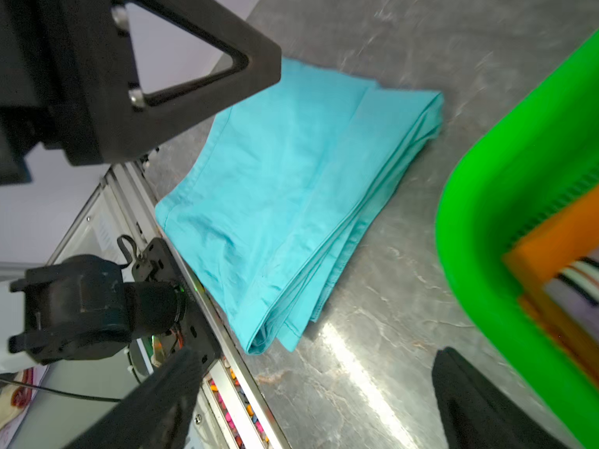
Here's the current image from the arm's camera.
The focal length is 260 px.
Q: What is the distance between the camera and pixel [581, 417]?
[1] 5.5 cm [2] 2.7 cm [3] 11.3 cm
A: 3
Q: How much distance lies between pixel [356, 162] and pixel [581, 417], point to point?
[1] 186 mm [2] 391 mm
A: 1
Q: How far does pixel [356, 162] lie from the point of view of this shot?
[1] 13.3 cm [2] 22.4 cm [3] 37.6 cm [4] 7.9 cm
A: 2
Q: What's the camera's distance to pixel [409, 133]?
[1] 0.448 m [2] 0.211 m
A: 2
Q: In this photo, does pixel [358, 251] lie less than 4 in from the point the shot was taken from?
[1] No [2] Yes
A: 1
